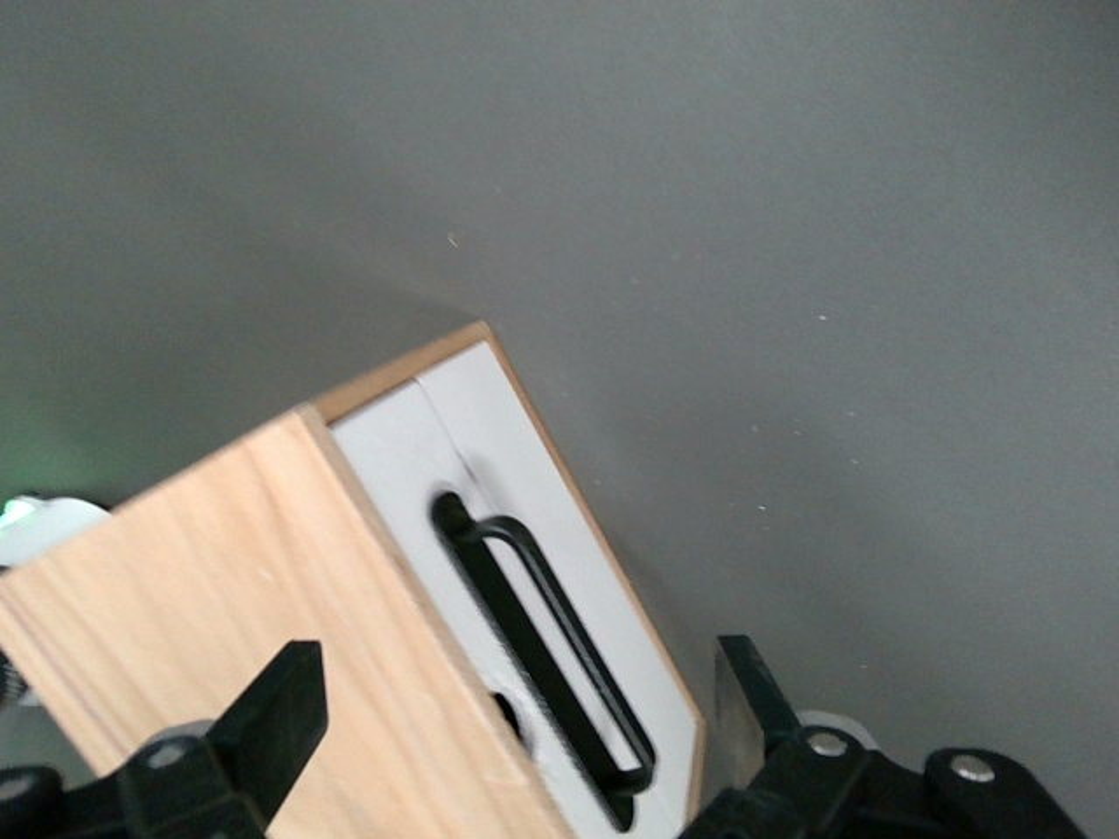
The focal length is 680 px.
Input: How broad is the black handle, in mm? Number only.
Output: 36
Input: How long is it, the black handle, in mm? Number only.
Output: 165
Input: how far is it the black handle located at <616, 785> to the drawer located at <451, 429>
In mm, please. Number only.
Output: 204
